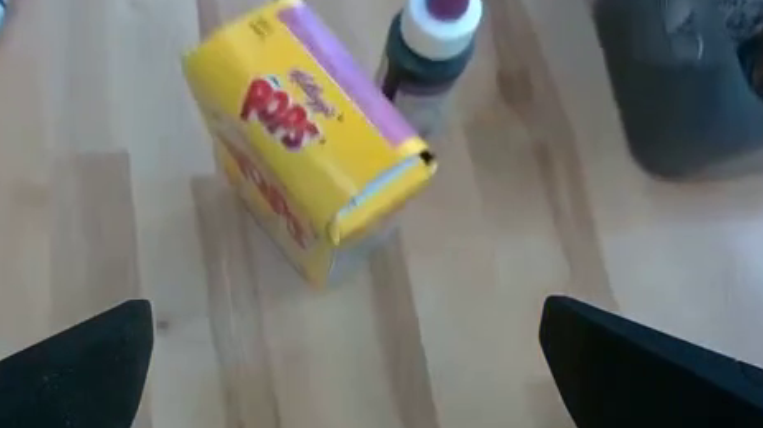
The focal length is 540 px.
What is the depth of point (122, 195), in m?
0.274
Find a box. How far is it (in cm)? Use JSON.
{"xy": [325, 162], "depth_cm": 14.5}
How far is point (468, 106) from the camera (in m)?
0.288
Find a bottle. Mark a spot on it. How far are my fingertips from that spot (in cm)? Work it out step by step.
Where the fingertips would meet: pixel (361, 327), depth ≈ 10.9 cm
Bottle: pixel (429, 51), depth ≈ 20.0 cm
Forward = object depth - fingertip depth = 20.0 - 10.9 = 9.1 cm
Right of the fingertips ≈ 3.4 cm
Down from the fingertips ≈ -8.8 cm
Distance = √(forward² + right² + down²) = √(9.1² + 3.4² + (-8.8)²) = 13.1 cm
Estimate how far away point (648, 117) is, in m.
0.266
